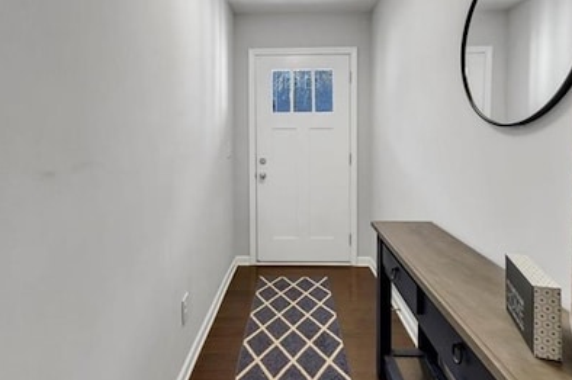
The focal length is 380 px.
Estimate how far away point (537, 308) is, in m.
0.827
